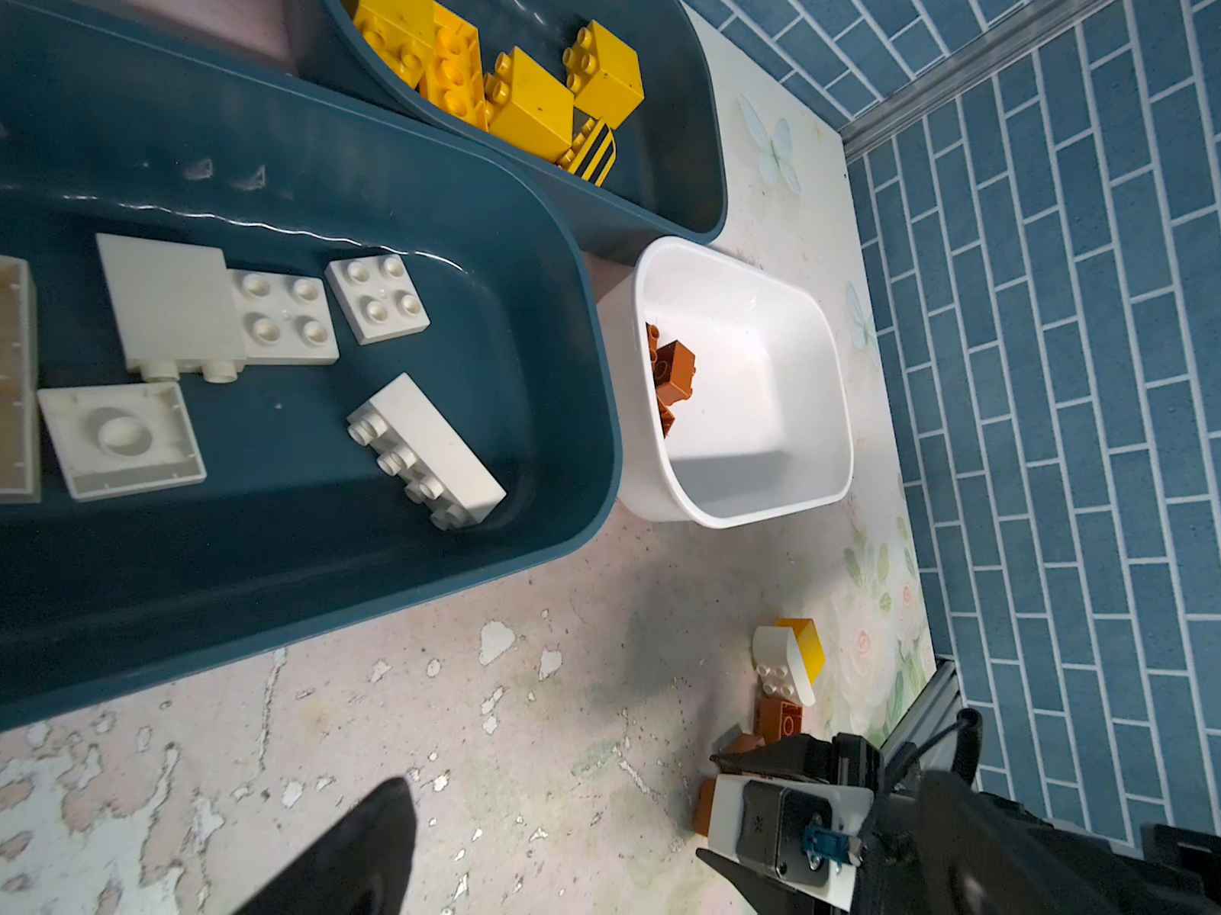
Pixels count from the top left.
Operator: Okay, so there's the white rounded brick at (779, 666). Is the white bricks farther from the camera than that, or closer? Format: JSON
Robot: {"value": "closer"}
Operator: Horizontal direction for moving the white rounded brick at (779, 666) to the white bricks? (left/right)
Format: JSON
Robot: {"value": "left"}
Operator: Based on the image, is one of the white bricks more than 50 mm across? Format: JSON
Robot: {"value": false}
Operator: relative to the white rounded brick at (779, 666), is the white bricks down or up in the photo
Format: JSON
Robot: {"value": "up"}
